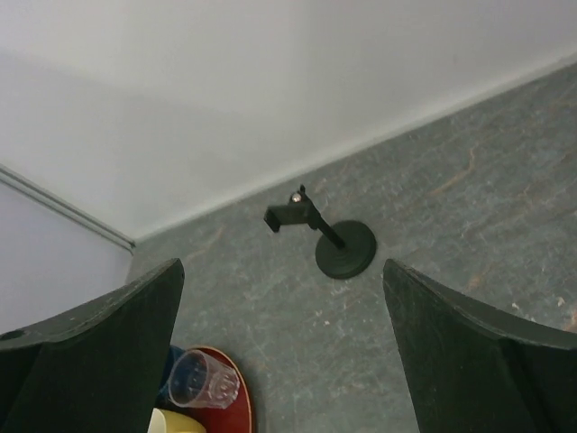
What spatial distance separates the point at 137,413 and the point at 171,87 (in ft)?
2.19

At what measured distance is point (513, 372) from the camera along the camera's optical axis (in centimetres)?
6.5

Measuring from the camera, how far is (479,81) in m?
0.65

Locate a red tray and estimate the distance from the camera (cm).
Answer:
(242, 397), 58.3 cm

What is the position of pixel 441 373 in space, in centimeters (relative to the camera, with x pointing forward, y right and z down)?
(9.4, 4.2, 4.2)

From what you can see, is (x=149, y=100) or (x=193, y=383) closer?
(x=193, y=383)

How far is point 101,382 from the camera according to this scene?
0.08m

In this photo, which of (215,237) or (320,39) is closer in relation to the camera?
(320,39)

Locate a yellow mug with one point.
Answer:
[176, 422]

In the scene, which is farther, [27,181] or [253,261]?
[27,181]

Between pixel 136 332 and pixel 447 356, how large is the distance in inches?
3.42

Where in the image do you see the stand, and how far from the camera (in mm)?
[338, 244], 608 mm

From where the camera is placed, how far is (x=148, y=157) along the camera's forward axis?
2.666ft

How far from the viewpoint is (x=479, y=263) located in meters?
0.50

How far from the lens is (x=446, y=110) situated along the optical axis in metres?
0.67

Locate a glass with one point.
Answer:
[199,381]

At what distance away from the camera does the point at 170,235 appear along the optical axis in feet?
3.15

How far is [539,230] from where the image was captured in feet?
1.56

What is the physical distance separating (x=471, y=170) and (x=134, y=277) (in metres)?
0.84

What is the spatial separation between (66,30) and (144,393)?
69.1cm

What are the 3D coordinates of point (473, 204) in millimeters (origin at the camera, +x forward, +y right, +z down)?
(547, 292, -20)
